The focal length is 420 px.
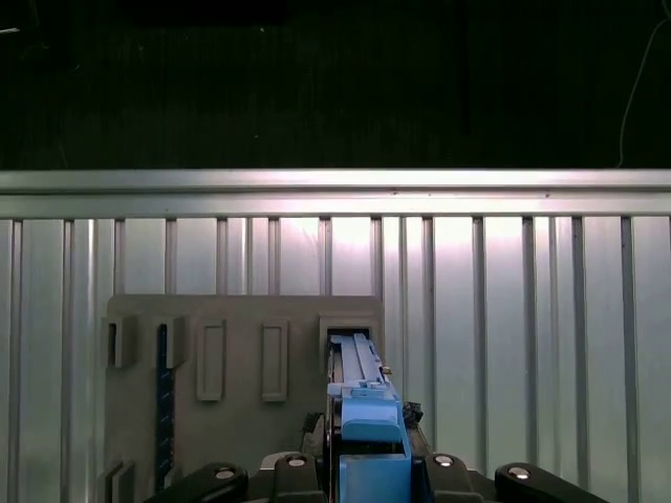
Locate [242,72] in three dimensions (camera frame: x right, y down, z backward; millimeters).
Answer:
(-256, -505, -1135)

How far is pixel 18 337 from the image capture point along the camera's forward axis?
1.024 ft

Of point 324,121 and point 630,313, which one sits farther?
point 324,121

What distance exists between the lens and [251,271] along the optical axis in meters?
0.318

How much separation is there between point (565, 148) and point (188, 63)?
1074 millimetres

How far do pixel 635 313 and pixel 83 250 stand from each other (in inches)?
17.01

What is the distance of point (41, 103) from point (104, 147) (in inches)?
8.46

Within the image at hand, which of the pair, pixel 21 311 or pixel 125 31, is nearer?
pixel 21 311

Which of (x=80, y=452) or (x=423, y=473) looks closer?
(x=423, y=473)

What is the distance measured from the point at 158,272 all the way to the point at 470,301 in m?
0.241

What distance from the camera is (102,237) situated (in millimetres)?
315

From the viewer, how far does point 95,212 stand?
1.038 feet

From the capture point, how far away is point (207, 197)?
0.319 m

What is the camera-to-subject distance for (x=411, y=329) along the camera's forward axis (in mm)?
319

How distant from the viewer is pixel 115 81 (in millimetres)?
1129

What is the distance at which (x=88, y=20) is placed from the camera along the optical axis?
3.707ft

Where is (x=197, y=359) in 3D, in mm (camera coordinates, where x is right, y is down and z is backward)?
(-100, 75, -299)

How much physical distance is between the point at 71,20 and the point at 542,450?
144.3 centimetres

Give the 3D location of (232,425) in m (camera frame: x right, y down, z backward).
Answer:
(-0.076, 0.125, -0.304)

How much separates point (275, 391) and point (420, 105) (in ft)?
3.366

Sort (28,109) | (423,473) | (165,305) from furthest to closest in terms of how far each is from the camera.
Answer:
(28,109) > (165,305) > (423,473)

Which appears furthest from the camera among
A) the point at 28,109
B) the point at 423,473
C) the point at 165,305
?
the point at 28,109

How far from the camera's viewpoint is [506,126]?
114.6cm
